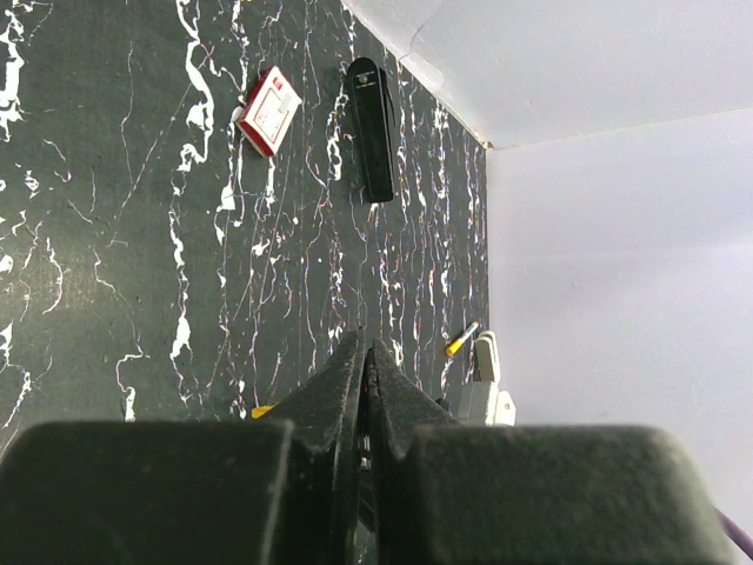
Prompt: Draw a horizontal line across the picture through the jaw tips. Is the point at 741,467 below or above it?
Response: Below.

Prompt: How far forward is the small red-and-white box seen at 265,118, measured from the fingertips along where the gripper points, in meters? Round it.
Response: 0.26 m.

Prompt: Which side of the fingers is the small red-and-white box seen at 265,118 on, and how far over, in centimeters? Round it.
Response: Left: 8 cm.

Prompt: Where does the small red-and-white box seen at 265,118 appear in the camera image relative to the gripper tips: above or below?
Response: Above.

